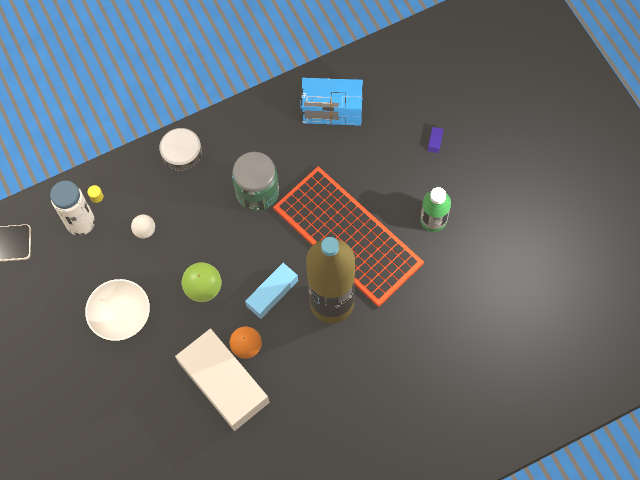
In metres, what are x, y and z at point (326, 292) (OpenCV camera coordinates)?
(0.012, 0.095, 2.069)

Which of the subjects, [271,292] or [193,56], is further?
[193,56]

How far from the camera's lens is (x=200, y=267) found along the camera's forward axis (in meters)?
2.217

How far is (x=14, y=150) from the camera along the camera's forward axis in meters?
3.149

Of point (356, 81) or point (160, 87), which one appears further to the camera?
point (160, 87)

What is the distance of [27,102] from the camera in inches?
126.13

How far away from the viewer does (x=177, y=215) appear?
233.2 centimetres

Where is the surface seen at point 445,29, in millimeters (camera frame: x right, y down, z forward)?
(274, -459, 2482)

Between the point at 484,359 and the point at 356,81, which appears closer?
the point at 484,359

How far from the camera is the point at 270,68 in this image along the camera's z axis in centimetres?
322.8

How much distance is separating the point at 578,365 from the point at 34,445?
1.052 meters

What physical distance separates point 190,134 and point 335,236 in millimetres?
374

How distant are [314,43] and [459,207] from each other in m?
1.095

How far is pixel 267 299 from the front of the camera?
7.300ft

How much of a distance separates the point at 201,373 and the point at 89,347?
0.243m

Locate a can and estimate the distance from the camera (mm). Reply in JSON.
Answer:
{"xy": [180, 149], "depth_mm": 2349}

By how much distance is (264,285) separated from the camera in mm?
2236

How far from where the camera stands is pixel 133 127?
3.167m

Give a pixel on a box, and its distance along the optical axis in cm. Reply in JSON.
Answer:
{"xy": [331, 101], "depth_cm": 233.8}
